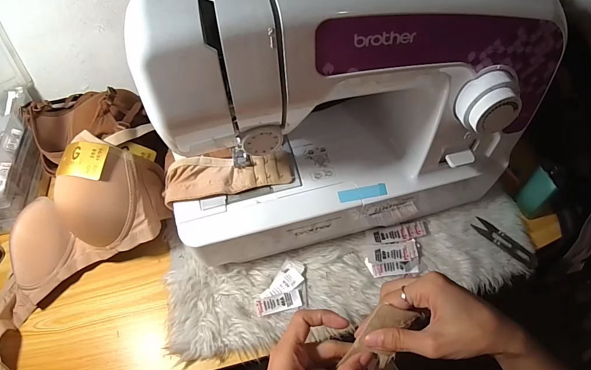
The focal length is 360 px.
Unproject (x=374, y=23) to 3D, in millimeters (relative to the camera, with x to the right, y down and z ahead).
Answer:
(45, -97, 194)

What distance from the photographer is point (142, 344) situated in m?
0.346

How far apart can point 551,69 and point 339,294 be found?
12.24 inches

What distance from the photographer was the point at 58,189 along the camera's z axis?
1.056 ft

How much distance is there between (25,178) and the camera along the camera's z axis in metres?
0.396

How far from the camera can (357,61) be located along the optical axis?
211 mm

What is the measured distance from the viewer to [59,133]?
1.409 ft

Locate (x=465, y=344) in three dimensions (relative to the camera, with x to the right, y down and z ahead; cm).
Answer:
(12.4, 11.6, 22.2)

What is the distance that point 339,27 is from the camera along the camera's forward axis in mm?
191

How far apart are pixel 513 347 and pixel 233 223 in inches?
10.36

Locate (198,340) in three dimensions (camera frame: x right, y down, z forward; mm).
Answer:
(-105, 161, 341)

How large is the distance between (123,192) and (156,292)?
128 millimetres

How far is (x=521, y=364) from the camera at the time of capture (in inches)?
8.85

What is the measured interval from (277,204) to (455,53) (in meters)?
0.203

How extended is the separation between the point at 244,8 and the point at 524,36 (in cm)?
20.5

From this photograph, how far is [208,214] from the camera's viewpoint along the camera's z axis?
0.331 m

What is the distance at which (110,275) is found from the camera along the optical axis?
38.7cm

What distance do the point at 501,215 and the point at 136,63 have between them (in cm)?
43.9
